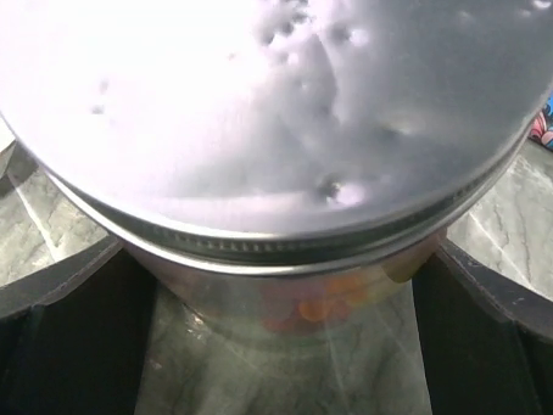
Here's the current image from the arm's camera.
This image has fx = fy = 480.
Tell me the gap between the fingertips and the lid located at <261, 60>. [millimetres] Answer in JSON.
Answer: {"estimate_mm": 94}
